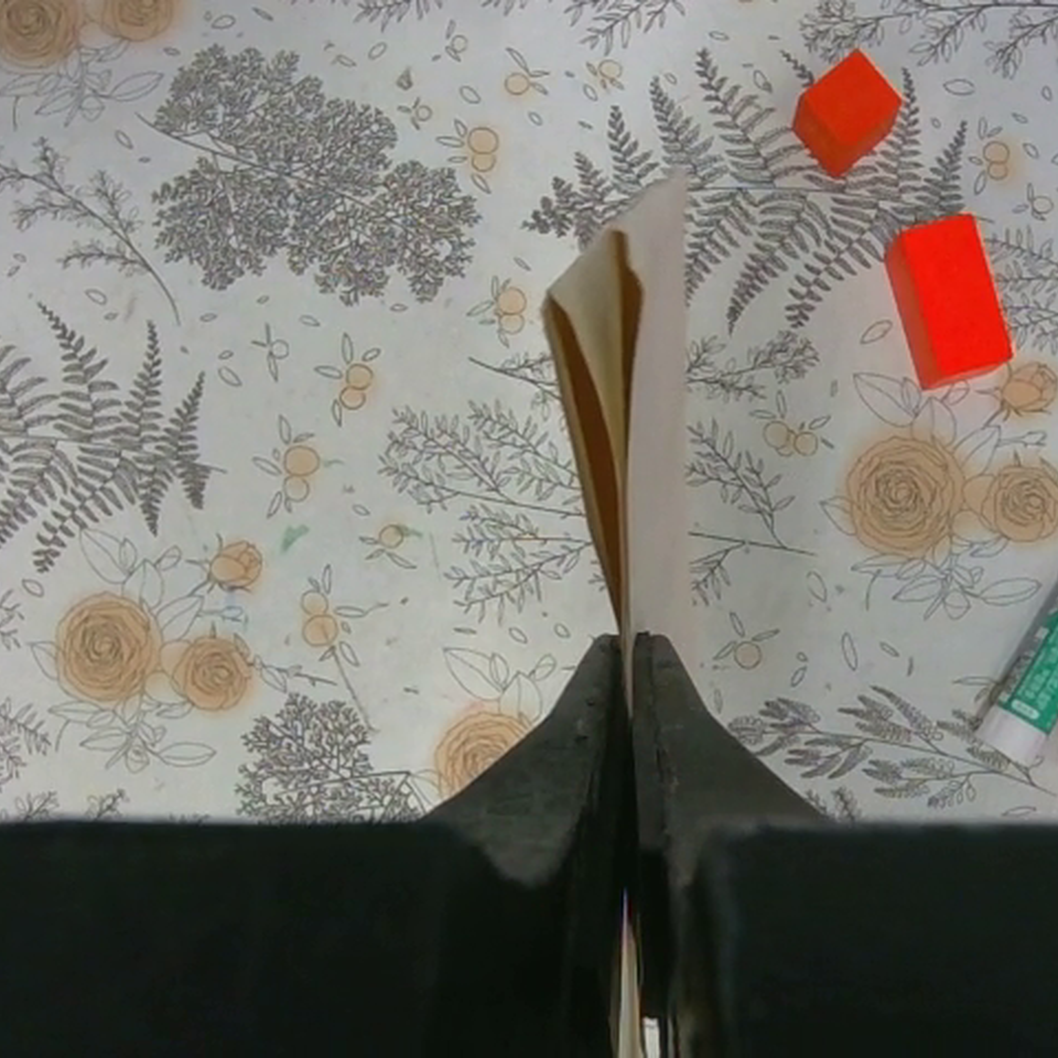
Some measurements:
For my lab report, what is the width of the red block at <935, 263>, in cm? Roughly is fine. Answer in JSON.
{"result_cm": 3}
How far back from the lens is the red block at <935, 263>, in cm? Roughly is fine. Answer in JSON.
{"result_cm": 31}
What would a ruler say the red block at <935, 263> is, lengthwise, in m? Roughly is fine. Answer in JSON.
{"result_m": 0.05}
